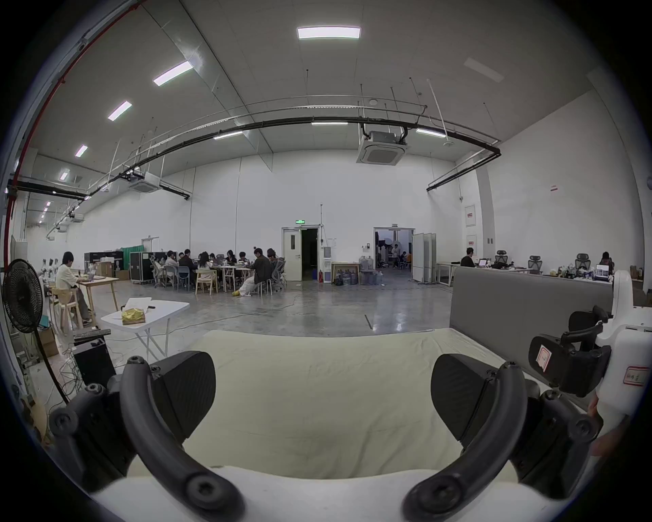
> Give me the range from the camera to the spot at (355, 110).
Approximately 14.5ft.
> Of the spot at (252, 185) and the spot at (364, 305), which one is farther from the camera?
The spot at (252, 185) is the farther one.
> How far off is the spot at (196, 266) from whoever took this picture?
Around 16.1ft.
> Please compute the straight-line distance between the spot at (296, 162) and the spot at (305, 241).
approx 10.7ft
> How far away from the viewer does the spot at (305, 241) sit?
Close to 25.3ft.
> The spot at (296, 162) is how far from the camera?
It's roughly 23.5ft from the lens.
> how far the spot at (355, 110) from the spot at (238, 201)
Just about 18.3ft.
